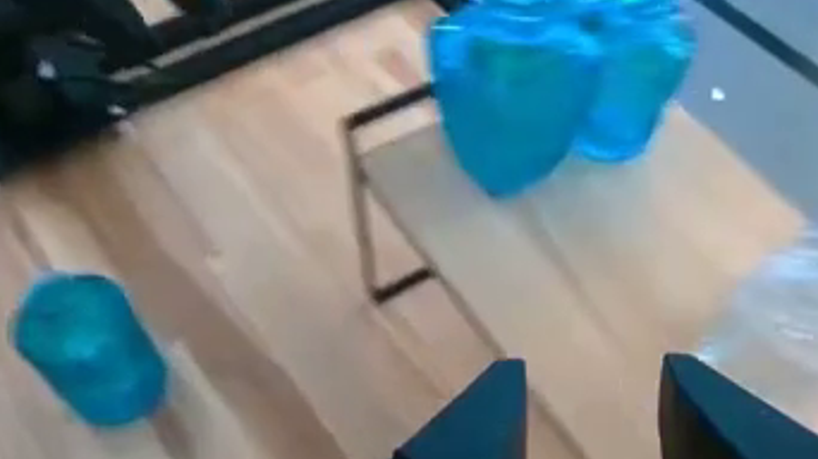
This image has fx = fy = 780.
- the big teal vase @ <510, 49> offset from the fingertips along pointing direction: 28 centimetres
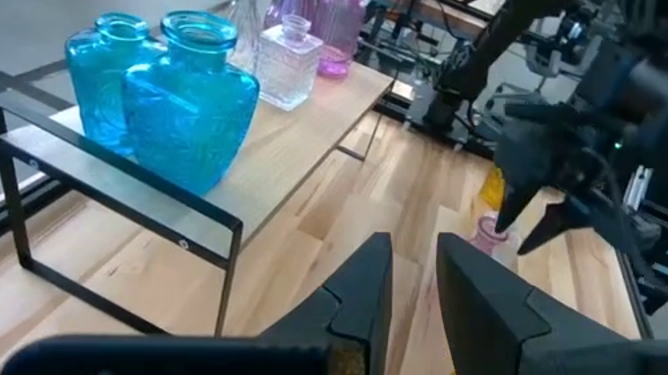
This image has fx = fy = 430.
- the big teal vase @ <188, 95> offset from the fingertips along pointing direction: 17 centimetres
